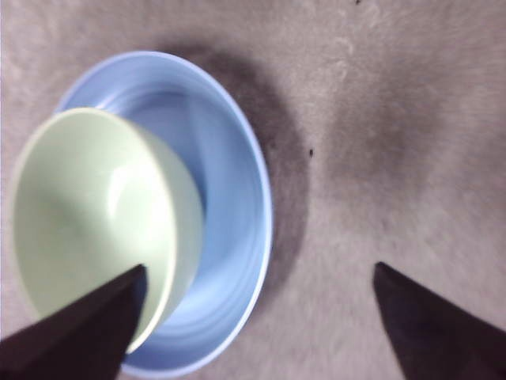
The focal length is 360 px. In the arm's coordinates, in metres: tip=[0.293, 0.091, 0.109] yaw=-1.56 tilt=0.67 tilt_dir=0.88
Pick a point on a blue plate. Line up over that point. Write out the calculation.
Blue plate: at (155, 89)
Spot straight below the gripper: (335, 250)
Offset right in the picture: about -0.117 m
Offset up in the picture: about 0.099 m
Picture right, in the arm's axes = (cos(yaw), sin(yaw)) = (cos(-1.56), sin(-1.56)) = (0.011, -1.000)
Picture up, in the arm's axes = (-sin(yaw), cos(yaw)) = (1.000, 0.011)
Move = offset right * picture right + offset up * picture up = -0.117 * (0.011, -1.000) + 0.099 * (1.000, 0.011) = (0.098, 0.118) m
Goal = tip + move = (0.293, 0.091) + (0.098, 0.118) = (0.391, 0.209) m
Distance to move = sqrt(0.098^2 + 0.118^2) = 0.153 m
Lined up to begin with (within 0.02 m)? 0.153 >= 0.02, so no
